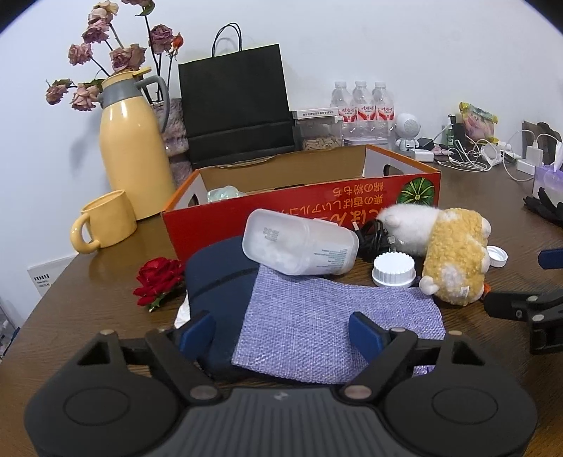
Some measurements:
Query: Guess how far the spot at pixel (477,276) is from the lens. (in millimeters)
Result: about 156 mm
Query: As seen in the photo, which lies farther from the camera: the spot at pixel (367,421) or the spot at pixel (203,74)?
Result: the spot at pixel (203,74)
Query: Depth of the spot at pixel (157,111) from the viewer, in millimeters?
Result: about 537 mm
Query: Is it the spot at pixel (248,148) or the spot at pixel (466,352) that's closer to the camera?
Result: the spot at pixel (466,352)
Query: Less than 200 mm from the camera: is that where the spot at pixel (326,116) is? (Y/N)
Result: N
